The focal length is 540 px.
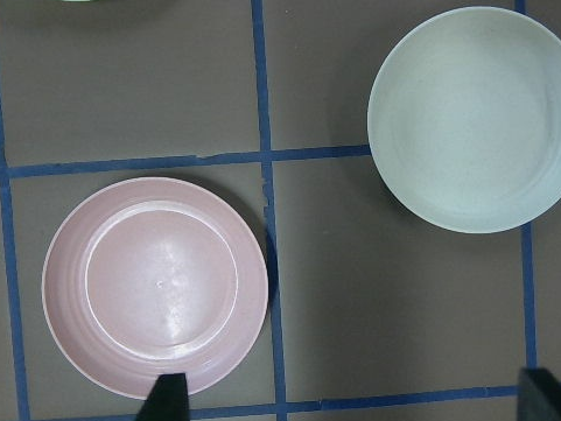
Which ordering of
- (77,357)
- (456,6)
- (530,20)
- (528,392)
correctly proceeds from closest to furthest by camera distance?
(528,392)
(530,20)
(456,6)
(77,357)

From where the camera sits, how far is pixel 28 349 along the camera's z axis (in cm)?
52.6

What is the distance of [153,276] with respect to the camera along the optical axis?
1.691 ft

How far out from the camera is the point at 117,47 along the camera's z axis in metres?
0.497

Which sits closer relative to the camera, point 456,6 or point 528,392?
point 528,392

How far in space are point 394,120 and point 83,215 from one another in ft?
0.975

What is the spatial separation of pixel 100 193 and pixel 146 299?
10.7 centimetres

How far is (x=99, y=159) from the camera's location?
508 mm

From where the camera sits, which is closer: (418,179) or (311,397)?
(418,179)

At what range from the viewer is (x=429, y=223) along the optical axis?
0.504 meters

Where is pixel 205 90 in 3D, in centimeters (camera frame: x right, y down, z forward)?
(-6.9, -11.1, 49.9)

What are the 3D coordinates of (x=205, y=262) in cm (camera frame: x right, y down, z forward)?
(-7.0, 4.9, 51.3)

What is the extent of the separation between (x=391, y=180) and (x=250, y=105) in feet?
0.481

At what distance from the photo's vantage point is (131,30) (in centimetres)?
49.5

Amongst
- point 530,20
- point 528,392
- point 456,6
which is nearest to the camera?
point 528,392

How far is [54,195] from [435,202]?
0.352 m

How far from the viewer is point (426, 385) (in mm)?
520

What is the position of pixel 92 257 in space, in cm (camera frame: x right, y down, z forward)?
(-17.4, 4.3, 51.4)

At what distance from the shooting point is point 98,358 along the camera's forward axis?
522mm

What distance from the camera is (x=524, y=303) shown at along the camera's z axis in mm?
510

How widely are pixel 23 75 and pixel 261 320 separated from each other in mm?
312

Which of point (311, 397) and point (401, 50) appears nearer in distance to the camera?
point (401, 50)

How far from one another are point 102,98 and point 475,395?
1.477 ft
